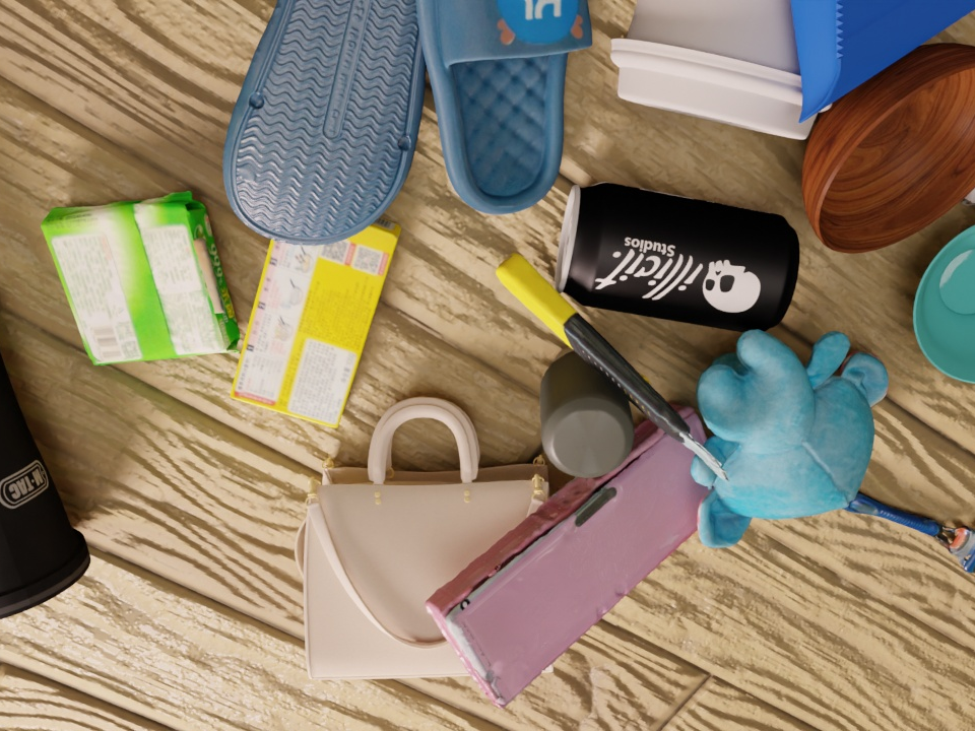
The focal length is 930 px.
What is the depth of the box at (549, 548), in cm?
64.8
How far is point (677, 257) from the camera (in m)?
0.565
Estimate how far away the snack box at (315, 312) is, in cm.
62.7
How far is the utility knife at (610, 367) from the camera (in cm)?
58.1
